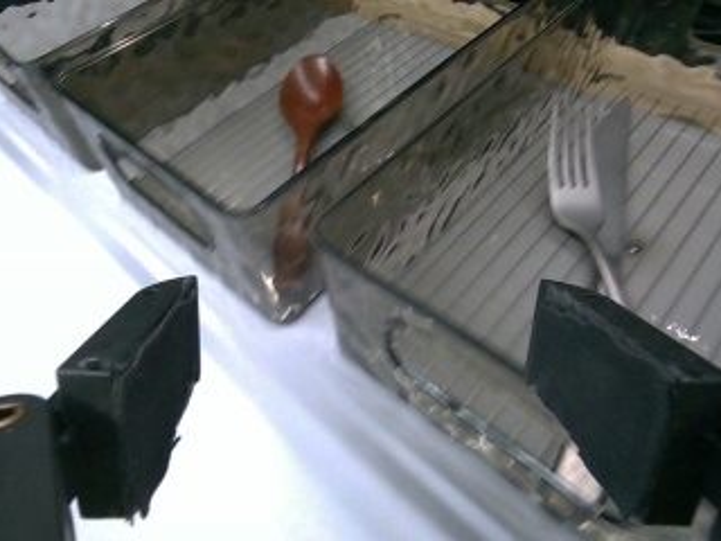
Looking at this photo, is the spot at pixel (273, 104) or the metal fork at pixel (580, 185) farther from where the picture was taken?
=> It's the spot at pixel (273, 104).
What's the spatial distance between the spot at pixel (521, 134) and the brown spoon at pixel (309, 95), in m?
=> About 0.127 m, straight-line.
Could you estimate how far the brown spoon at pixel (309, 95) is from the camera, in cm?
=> It's roughly 30.4 cm from the lens.
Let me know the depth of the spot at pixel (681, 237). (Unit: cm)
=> The depth is 24.3 cm.
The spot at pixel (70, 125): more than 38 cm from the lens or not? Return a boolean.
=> false
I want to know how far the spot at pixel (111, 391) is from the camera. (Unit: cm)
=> Depth: 6.0 cm.
